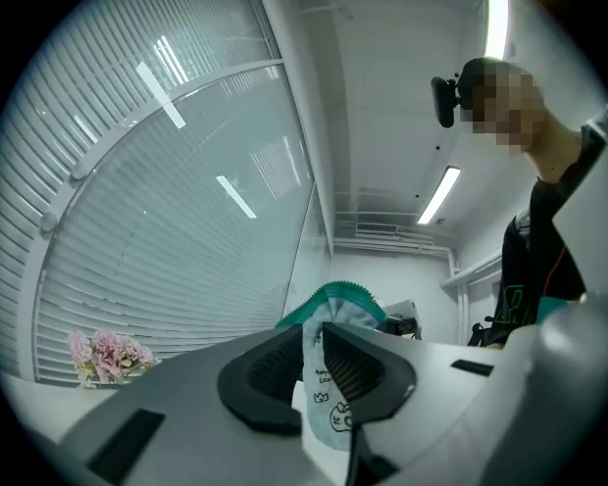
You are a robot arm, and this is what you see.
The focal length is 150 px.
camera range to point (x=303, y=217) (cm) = 130.3
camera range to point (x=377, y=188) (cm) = 259.0
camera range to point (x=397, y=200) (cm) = 269.1
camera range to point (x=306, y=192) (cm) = 135.0
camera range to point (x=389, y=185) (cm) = 244.9
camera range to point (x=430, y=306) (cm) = 260.9
